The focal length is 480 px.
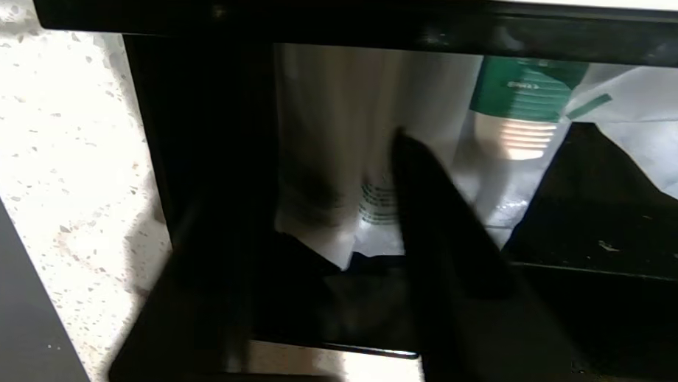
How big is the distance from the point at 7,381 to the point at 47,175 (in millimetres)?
1356

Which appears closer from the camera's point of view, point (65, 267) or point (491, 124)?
point (491, 124)

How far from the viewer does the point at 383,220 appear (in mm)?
164

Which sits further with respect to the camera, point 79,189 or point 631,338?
point 79,189

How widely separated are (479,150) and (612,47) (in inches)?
2.81

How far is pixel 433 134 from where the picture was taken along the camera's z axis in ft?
0.477

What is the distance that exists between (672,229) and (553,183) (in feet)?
0.154

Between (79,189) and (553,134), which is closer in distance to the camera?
(553,134)

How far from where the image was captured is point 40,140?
0.593 feet

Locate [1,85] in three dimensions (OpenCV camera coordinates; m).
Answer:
(-0.127, -0.040, 0.166)

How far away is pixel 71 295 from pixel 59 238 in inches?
1.75

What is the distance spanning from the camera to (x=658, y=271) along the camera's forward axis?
0.608 ft

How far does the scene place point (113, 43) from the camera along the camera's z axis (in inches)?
6.09

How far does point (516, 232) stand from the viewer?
0.177 metres

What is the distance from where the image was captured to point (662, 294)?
0.606 feet

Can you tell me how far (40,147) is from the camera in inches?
7.19

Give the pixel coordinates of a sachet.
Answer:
(332, 122)

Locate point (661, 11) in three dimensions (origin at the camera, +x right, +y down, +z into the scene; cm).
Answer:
(4.9, -2.7, 7.7)
